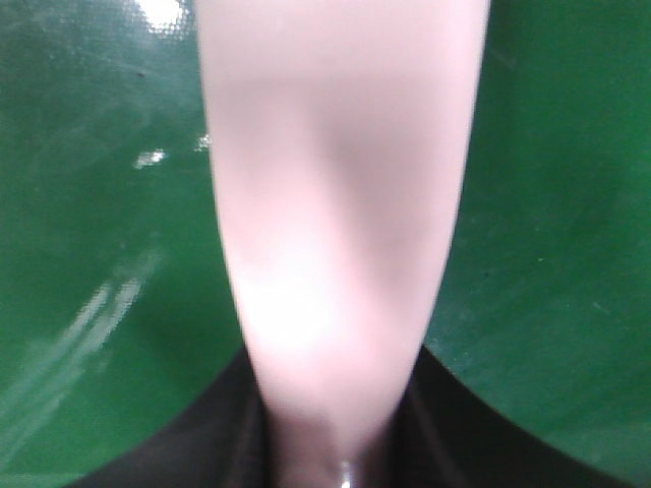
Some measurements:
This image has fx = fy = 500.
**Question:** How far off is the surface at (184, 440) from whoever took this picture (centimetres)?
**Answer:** Roughly 6.9cm from the viewpoint.

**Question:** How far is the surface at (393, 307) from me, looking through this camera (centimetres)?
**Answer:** It's about 8.8cm away.

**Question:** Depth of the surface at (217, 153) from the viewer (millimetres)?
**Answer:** 87mm, roughly.

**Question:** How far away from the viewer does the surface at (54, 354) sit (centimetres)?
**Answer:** It's roughly 16.2cm from the lens.

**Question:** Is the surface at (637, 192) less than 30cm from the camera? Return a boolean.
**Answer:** true

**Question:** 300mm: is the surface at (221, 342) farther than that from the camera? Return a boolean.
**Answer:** false

